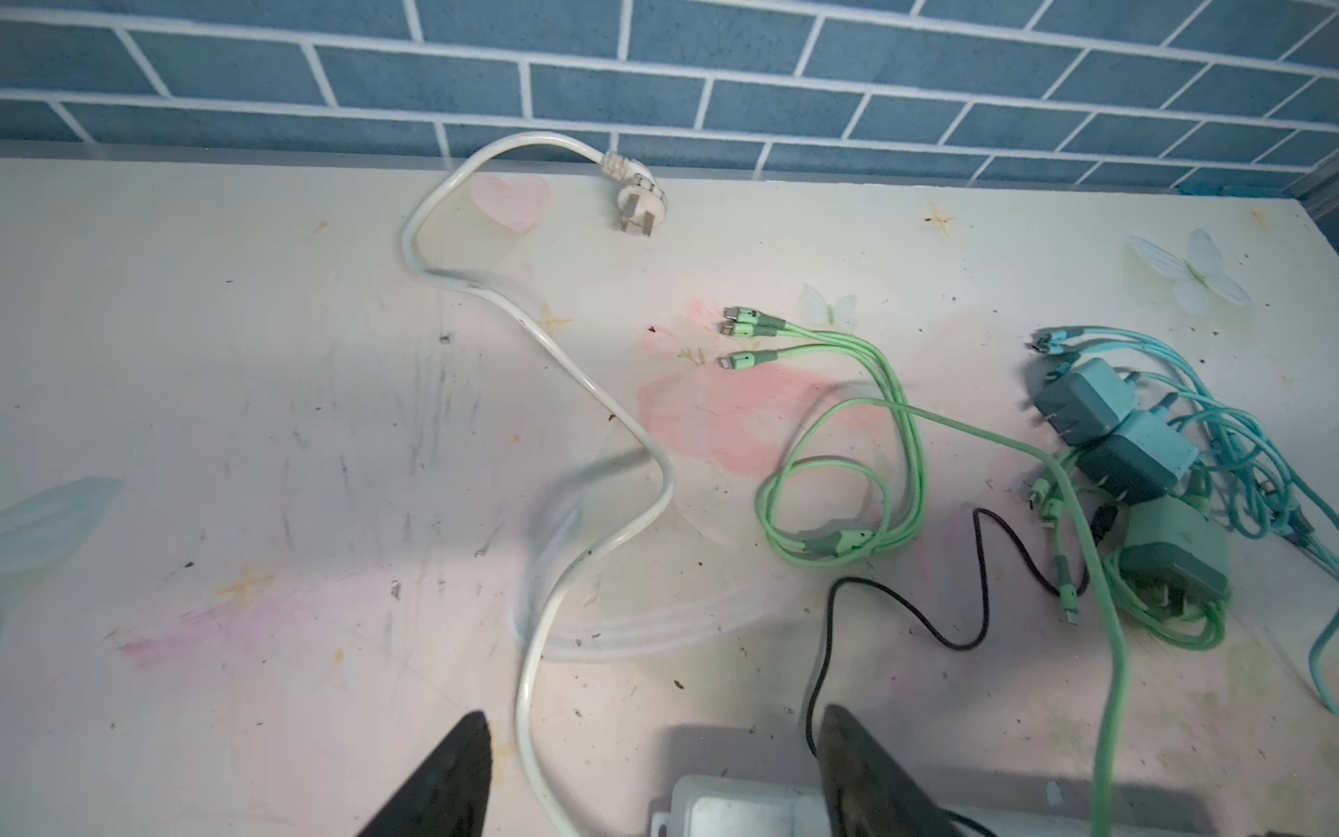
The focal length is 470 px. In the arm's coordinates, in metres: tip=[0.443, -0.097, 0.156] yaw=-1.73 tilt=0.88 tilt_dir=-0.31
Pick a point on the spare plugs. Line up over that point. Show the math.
Spare plugs: pixel (1130, 448)
Spot straight below the gripper: (593, 696)
Gap right in the picture ≈ 0.332 m
Gap up in the picture ≈ 0.127 m
Picture right, in the arm's axes = (cos(yaw), sin(yaw)) = (cos(-1.73), sin(-1.73)) = (-0.159, -0.987)
Picture up, in the arm's axes = (-sin(yaw), cos(yaw)) = (0.987, -0.159)
Move = gap right * picture right + gap up * picture up = 0.332 * (-0.159, -0.987) + 0.127 * (0.987, -0.159) = (0.073, -0.348) m
Target = tip + move = (0.443, -0.097) + (0.073, -0.348) = (0.516, -0.445) m
Distance to move = sqrt(0.073^2 + (-0.348)^2) = 0.356 m
Lined up already (within 0.02 m)? 0.356 >= 0.02, so no
